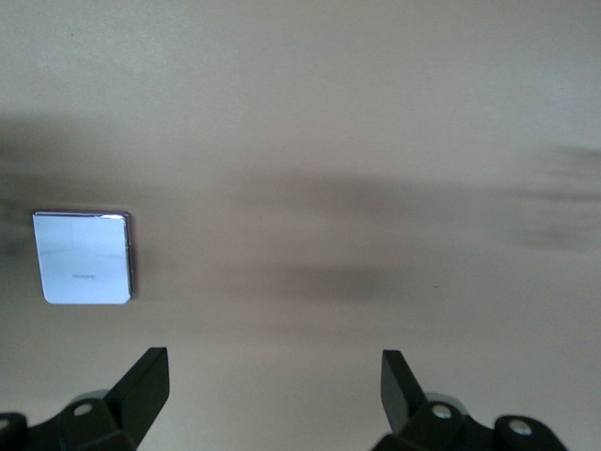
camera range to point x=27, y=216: 32 centimeters.
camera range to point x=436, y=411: 10 centimeters.
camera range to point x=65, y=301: 33 centimeters.
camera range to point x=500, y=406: 43 centimeters.
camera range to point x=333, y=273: 36 centimeters.
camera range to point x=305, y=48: 30 centimeters.
